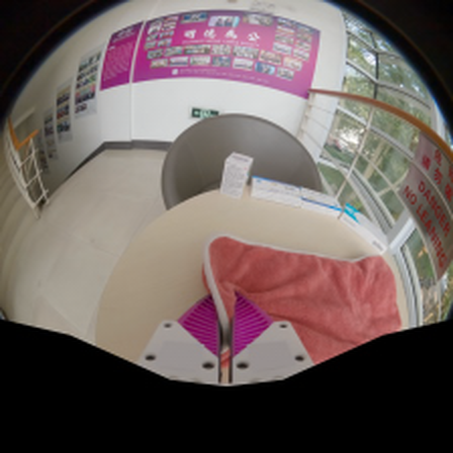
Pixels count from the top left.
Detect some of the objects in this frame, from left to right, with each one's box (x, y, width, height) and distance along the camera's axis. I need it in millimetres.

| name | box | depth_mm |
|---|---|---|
| gray chair | [162, 113, 160, 95] | 820 |
| green exit sign | [192, 107, 26, 12] | 1799 |
| white box | [220, 154, 33, 44] | 302 |
| white box | [251, 176, 50, 30] | 355 |
| white box | [301, 188, 41, 28] | 356 |
| white box | [340, 204, 48, 51] | 334 |

